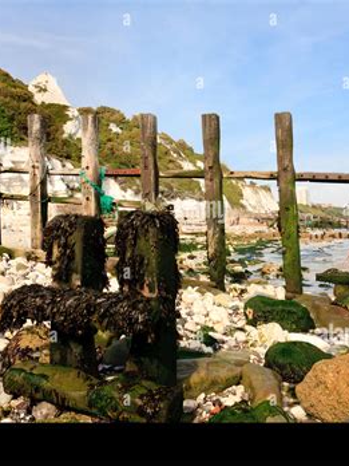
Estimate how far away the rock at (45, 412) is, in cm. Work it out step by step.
Edges: (31, 411), (58, 411)
Physical span: about 21.9 cm
Apparent span = 58 - 31 = 27 px
Focal length: about 430 px
Distance from the camera = focal length * physical span / apparent span = 430 * 21.9 / 27 = 348.8 cm
